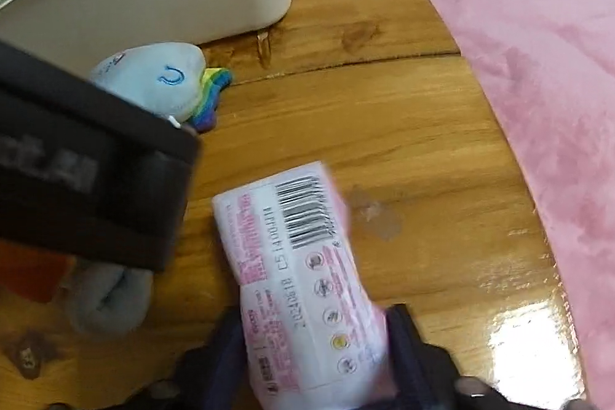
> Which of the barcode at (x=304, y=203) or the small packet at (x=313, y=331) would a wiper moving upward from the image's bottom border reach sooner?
The small packet.
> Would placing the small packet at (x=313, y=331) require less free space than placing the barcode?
No.
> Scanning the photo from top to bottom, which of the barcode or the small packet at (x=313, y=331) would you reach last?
The small packet.
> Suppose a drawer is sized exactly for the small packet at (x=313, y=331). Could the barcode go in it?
Yes.
